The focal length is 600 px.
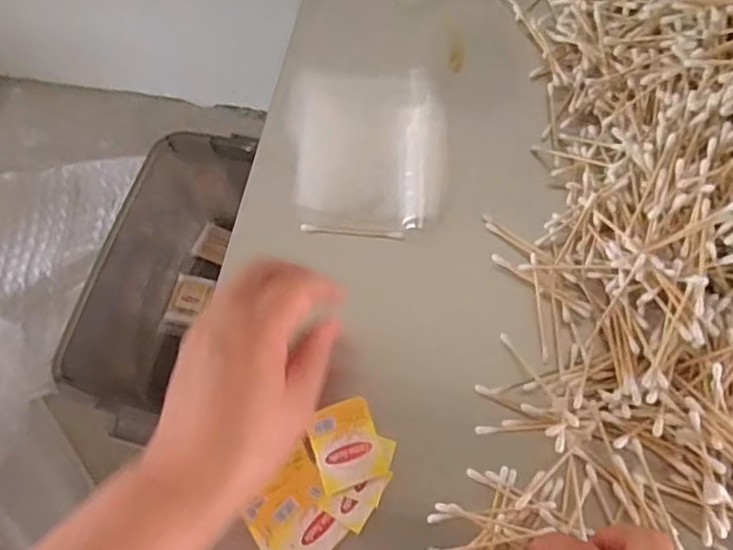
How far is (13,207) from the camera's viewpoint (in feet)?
3.176

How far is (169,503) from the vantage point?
25.5 cm

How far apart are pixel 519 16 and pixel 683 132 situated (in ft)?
0.608

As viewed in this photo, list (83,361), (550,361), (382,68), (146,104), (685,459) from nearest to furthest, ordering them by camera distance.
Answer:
(685,459) → (550,361) → (382,68) → (83,361) → (146,104)

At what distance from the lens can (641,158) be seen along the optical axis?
37.2 centimetres

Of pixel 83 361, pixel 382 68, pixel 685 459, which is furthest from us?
pixel 83 361

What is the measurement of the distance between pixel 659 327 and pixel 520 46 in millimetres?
249

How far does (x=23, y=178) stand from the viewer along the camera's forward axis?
1.003 m

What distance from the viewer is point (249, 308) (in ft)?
0.964

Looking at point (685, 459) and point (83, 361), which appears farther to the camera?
point (83, 361)

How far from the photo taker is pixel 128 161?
0.963 m

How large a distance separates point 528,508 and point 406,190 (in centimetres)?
21.7

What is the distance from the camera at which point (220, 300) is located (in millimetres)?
304

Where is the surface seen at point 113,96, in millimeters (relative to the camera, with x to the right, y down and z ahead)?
(-431, -303, 1024)

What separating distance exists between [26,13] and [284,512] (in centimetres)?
106.6

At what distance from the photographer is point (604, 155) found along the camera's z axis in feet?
1.340

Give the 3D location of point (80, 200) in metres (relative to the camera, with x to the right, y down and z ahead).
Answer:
(-0.451, -0.118, 0.948)

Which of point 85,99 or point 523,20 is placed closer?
point 523,20

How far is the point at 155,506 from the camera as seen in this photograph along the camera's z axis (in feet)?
0.827

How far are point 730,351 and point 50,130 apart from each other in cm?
106.5

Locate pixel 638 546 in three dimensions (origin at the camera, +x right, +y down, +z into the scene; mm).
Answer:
(128, 128, 283)

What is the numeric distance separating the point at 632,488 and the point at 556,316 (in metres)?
0.109

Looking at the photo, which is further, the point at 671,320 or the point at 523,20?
the point at 523,20
